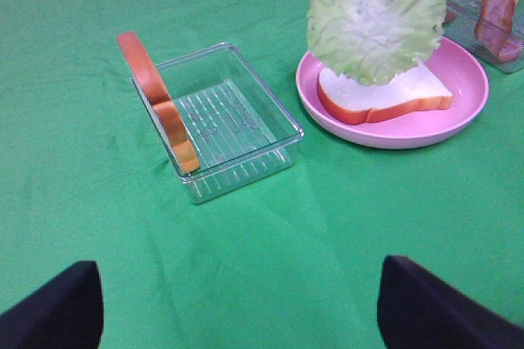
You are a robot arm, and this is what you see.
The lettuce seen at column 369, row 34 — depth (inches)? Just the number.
16.3
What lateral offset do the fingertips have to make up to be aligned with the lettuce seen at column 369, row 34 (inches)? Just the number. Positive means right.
+5.0
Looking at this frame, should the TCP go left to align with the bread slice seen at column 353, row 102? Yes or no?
No
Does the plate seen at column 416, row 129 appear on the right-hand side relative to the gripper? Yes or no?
Yes
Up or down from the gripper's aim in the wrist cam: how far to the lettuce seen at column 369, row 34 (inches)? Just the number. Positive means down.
-1.9
